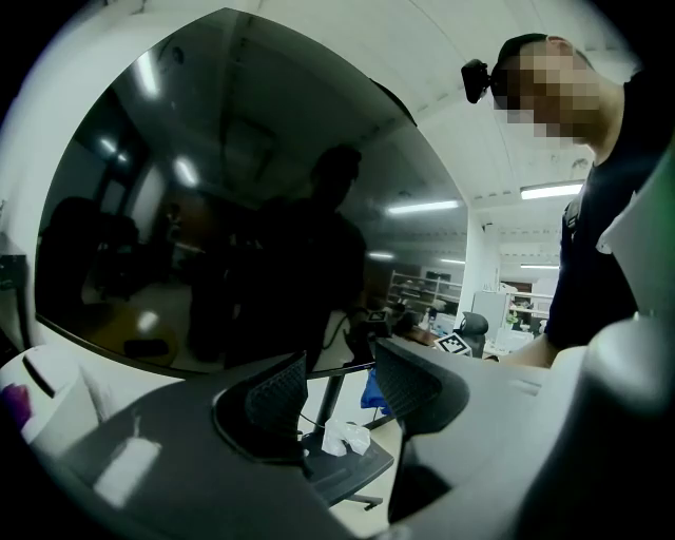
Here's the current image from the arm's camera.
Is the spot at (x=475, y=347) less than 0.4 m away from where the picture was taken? no
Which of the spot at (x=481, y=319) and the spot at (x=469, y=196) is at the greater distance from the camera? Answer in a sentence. Of the spot at (x=481, y=319) and the spot at (x=469, y=196), the more distant from the viewpoint is the spot at (x=469, y=196).
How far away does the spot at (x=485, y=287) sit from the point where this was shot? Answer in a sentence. The distance between the lens and the spot at (x=485, y=287) is 2.2 m.
